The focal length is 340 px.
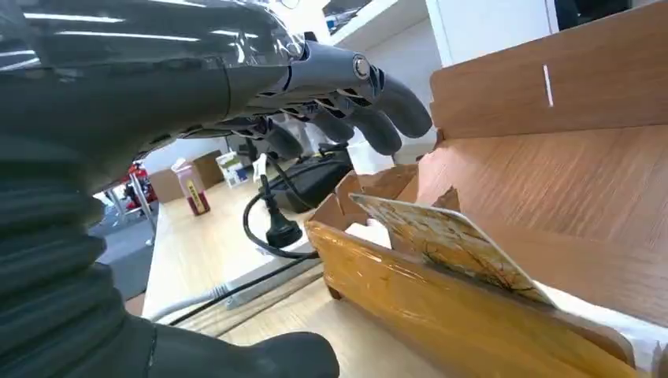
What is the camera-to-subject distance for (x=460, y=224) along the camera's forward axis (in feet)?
0.272

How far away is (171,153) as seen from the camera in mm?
1337

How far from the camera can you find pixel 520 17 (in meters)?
0.384

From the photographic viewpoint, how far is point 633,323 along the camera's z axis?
4.13 inches

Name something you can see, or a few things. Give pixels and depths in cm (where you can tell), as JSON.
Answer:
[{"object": "card", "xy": [450, 245], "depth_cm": 10.2}, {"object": "yellow-taped wall", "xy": [441, 315]}]

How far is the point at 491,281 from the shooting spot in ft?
0.361
